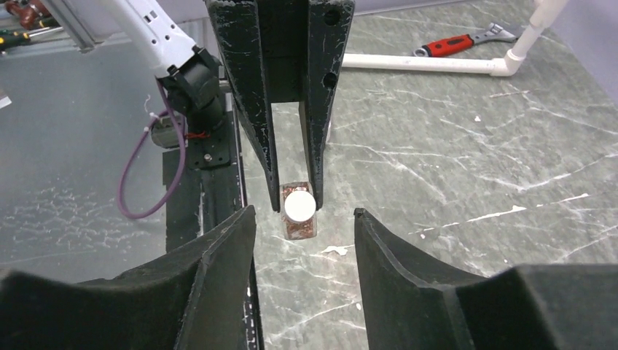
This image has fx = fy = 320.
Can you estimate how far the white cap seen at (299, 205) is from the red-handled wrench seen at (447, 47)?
It comes to 630 millimeters.
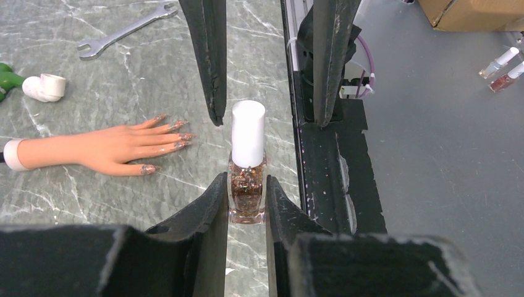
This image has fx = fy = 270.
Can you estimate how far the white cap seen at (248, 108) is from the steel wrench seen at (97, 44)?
It comes to 557 millimeters.
